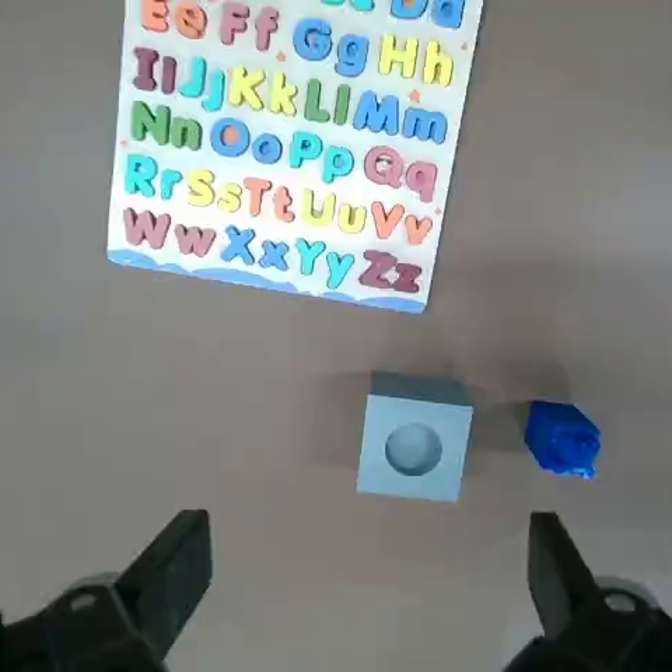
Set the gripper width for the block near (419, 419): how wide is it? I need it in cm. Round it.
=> 9 cm
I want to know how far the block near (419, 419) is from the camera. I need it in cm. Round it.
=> 46 cm
